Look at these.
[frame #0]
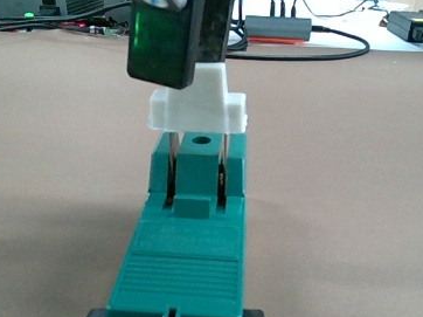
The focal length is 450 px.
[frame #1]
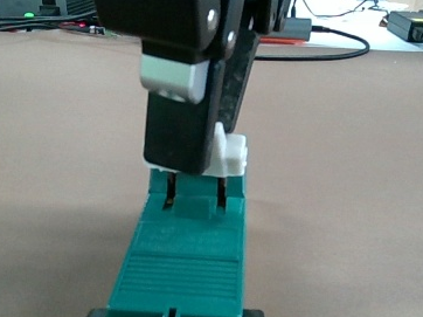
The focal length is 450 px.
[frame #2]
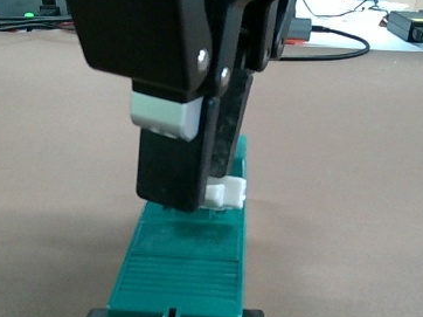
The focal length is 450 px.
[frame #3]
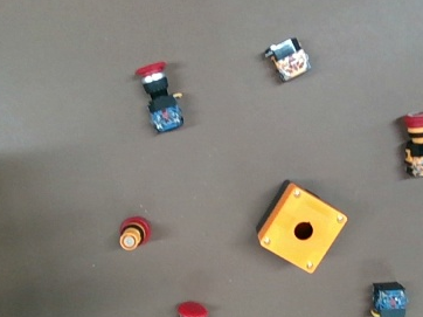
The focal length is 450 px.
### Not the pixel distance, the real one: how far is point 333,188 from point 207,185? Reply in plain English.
Estimated: 15.8 cm.

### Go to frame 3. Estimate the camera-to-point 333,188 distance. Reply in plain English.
Approximately 56.5 cm.

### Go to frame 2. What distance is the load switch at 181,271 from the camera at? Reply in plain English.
15.4 cm or so.

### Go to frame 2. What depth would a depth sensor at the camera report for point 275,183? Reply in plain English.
Approximately 27.1 cm.

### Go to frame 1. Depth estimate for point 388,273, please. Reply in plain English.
Somewhere near 19.9 cm.

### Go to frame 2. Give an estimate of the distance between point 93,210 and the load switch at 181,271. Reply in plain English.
The distance is about 10.2 cm.

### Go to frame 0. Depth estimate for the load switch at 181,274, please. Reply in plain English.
Maybe 15.3 cm.

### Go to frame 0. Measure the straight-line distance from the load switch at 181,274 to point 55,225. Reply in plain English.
approx 10.2 cm

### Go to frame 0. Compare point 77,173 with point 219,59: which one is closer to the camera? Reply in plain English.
Closer: point 219,59

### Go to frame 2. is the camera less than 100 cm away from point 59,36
Yes.

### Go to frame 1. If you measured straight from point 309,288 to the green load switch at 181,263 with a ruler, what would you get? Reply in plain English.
roughly 6.3 cm

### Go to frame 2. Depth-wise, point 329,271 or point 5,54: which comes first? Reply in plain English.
Closer: point 329,271

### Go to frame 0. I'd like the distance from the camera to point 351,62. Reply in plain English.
Roughly 53.5 cm.

